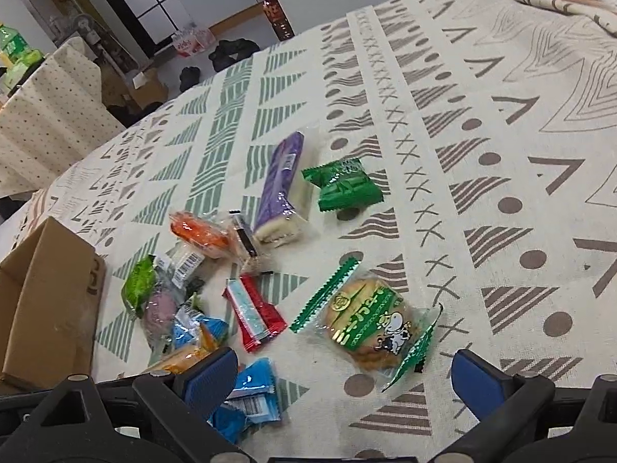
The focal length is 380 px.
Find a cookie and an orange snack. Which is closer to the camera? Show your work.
Cookie: pixel (368, 317), depth ≈ 21.5 cm
Orange snack: pixel (197, 231), depth ≈ 29.0 cm
Depths: 21.5 < 29.0
Closer: cookie
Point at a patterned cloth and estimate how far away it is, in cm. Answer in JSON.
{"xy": [55, 118], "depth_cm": 75.3}
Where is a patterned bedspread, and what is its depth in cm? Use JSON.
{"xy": [558, 204], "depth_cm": 22.6}
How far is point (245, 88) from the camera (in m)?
0.518
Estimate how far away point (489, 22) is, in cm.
36.3
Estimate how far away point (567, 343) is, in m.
0.179
